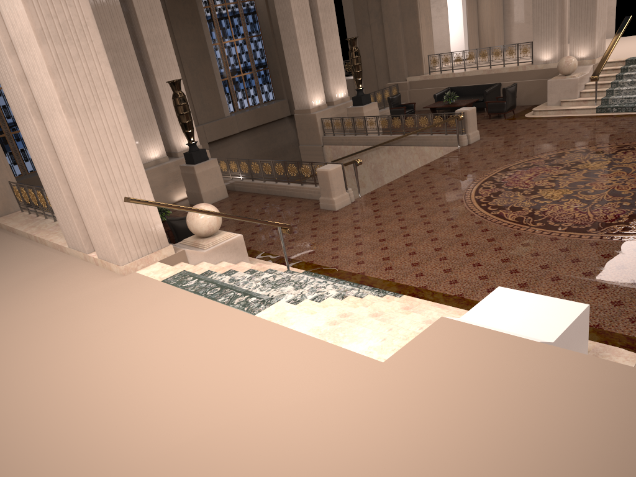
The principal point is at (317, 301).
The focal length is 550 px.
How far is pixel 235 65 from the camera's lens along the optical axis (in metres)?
22.8

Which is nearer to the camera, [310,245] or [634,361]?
[634,361]

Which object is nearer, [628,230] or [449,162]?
[628,230]

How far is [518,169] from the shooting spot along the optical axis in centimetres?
1098

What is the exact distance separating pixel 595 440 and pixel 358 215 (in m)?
7.67

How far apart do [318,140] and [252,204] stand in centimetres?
556

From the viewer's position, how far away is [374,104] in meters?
16.2

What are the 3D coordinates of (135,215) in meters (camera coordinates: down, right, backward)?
(-1.06, -2.25, -6.75)

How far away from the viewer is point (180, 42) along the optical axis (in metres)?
20.3

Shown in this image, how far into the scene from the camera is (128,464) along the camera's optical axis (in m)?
3.57

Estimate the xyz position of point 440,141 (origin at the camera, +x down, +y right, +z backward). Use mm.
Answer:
(-4042, 3095, -13877)

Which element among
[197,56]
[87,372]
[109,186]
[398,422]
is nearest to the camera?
[398,422]

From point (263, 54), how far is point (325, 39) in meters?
8.14

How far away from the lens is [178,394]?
4.19 meters

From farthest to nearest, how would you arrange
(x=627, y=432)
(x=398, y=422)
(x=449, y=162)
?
(x=449, y=162) → (x=398, y=422) → (x=627, y=432)

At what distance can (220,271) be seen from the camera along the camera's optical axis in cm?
705

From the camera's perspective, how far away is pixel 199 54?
20945 mm

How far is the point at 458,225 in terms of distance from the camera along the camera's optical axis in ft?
29.0

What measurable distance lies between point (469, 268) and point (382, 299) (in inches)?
74.9

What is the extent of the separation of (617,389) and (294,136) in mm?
23666

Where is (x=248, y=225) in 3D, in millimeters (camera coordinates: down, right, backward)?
(-1512, -1386, -10951)

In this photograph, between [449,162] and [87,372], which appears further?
[449,162]

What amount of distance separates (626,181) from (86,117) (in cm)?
838
